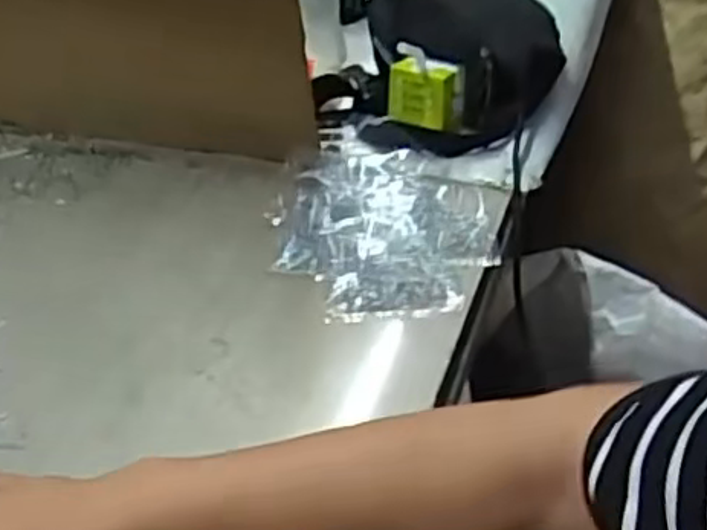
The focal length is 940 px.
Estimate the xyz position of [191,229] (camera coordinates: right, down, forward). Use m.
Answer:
(-0.124, -0.027, 0.731)

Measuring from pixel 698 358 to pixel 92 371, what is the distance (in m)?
0.473

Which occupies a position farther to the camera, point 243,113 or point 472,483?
point 243,113

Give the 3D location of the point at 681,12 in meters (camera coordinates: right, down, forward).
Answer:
(0.573, -0.440, 1.605)

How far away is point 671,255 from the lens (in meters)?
1.753

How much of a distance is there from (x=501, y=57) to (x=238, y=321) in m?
0.375

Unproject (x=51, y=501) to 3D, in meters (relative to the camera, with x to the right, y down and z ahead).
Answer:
(-0.152, 0.119, 0.482)

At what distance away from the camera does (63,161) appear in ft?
2.739

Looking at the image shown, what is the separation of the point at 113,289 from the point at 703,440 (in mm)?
442

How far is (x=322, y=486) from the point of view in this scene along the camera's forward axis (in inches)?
17.67

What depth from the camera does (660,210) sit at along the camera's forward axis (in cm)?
172.0

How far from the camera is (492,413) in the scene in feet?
1.465

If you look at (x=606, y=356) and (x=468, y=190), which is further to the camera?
(x=606, y=356)

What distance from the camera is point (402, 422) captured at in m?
0.463

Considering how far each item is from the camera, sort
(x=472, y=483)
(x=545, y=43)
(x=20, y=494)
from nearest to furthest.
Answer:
(x=472, y=483), (x=20, y=494), (x=545, y=43)

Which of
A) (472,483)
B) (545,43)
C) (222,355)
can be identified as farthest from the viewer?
(545,43)

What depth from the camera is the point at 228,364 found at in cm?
61.2

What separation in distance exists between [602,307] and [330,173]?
0.276 m

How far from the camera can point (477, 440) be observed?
438 millimetres

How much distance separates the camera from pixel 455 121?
806 millimetres

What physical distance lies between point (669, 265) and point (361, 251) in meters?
1.228

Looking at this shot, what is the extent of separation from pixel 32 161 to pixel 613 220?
113.7 centimetres
